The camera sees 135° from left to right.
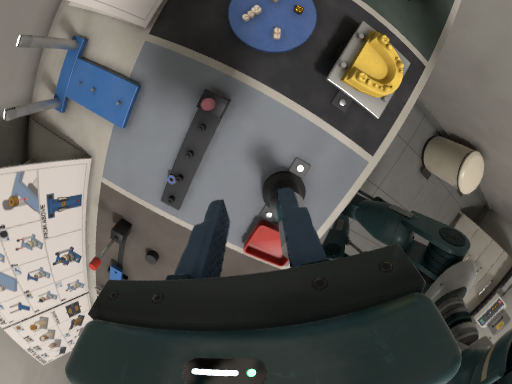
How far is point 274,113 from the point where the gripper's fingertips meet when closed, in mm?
150

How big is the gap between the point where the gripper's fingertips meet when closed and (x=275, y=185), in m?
0.13

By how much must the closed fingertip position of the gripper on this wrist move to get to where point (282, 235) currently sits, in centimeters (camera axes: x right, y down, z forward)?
(2.7, 3.1, 4.7)

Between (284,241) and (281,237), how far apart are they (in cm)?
1.1

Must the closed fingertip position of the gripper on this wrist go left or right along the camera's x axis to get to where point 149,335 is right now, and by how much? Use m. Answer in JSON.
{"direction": "left", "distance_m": 0.027}

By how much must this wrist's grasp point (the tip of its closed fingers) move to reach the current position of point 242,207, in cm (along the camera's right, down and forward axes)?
(-1.7, 1.2, 16.0)

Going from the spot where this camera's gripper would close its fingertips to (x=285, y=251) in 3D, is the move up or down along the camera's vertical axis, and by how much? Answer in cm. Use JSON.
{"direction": "down", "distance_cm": 4.2}

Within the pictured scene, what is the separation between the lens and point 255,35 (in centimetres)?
20.3

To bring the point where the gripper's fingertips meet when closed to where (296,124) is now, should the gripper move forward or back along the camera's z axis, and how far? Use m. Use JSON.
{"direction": "forward", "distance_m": 0.108}

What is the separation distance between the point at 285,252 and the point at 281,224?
3.6cm

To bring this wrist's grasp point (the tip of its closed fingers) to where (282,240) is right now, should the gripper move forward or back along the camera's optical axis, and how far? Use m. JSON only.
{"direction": "forward", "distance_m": 0.041}

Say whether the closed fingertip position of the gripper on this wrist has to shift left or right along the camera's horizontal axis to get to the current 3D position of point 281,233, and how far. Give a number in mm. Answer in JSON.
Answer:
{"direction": "right", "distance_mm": 26}

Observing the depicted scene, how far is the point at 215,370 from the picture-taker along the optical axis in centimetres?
3.5

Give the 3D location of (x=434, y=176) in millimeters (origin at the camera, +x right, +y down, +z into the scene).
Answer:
(1232, -107, 1141)

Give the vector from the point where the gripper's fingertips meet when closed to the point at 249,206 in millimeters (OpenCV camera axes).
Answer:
(-7, 11, 159)

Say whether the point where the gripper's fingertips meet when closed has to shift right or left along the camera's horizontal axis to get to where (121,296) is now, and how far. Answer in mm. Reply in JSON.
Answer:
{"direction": "left", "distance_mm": 46}

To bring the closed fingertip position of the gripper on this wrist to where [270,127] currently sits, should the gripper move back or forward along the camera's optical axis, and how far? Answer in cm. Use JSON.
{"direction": "forward", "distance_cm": 11.0}

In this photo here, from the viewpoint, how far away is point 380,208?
0.54m

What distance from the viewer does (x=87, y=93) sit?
22.3 cm
